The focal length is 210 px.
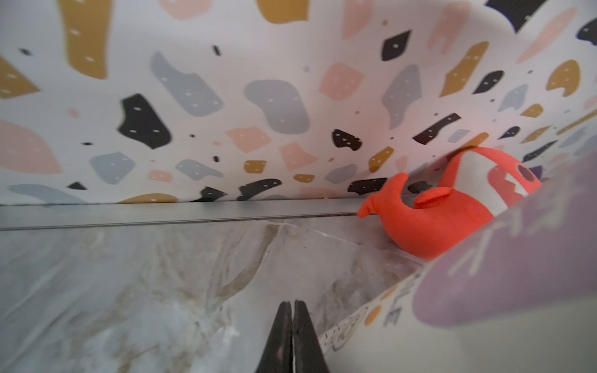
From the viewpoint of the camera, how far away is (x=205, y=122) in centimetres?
15.9

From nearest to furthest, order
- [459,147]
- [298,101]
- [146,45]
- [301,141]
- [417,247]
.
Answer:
[146,45], [298,101], [301,141], [417,247], [459,147]

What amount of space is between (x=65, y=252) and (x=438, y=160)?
39.3 centimetres

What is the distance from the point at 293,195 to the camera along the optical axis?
0.266 meters

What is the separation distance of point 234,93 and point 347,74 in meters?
0.082

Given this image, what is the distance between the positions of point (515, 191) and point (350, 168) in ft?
0.551

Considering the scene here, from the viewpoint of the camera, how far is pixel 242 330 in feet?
0.552

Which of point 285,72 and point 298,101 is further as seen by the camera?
point 298,101

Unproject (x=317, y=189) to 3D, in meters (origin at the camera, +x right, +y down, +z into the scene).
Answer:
(0.029, -0.009, 0.268)

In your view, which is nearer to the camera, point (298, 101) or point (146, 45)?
point (146, 45)

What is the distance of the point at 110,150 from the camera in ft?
0.524

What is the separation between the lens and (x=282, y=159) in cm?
21.0

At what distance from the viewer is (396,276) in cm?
23.1

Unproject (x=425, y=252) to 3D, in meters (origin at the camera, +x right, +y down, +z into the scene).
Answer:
(0.143, 0.057, 0.227)

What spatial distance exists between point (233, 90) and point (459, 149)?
278 millimetres

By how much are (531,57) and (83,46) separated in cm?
31.4

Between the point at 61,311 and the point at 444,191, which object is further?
the point at 444,191

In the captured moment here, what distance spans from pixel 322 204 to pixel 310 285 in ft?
0.326

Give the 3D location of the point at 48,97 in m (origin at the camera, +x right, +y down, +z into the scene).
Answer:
(-0.144, -0.054, 0.122)

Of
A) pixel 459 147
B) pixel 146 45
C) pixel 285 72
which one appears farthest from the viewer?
pixel 459 147

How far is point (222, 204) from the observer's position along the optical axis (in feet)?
0.772

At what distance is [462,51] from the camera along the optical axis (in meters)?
0.156

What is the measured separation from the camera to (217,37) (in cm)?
11.7
